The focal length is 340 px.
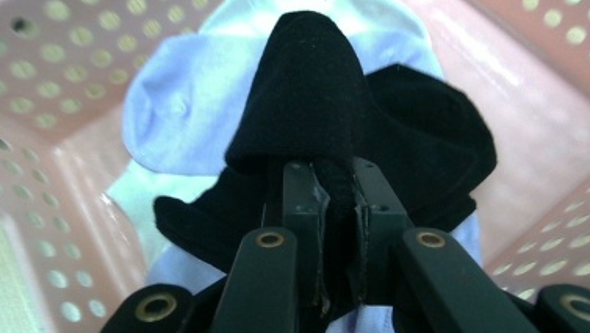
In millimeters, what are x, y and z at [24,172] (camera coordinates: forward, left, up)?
(165, 131, -3)

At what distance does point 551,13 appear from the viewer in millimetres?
180

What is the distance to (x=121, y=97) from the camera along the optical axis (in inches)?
7.95

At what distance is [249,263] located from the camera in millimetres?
63

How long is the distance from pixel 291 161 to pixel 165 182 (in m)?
0.106

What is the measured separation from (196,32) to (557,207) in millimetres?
214

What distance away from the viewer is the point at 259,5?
0.662ft

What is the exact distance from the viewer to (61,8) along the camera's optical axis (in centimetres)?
14.8

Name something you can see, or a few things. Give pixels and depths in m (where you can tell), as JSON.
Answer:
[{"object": "pale cloths", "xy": [179, 111], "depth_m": 0.193}, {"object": "black cloth", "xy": [312, 96]}]

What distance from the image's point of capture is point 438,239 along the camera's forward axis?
0.069 metres

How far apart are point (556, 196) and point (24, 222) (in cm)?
24.7

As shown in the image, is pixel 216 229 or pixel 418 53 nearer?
pixel 216 229

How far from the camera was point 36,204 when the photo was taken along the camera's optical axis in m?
0.159

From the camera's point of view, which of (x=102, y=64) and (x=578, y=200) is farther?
(x=102, y=64)

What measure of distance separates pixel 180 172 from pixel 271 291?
0.140 m

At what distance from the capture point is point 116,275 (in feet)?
0.567

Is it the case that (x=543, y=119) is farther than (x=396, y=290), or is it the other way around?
(x=543, y=119)

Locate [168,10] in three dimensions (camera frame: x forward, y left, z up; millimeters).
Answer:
(178, 67, 82)
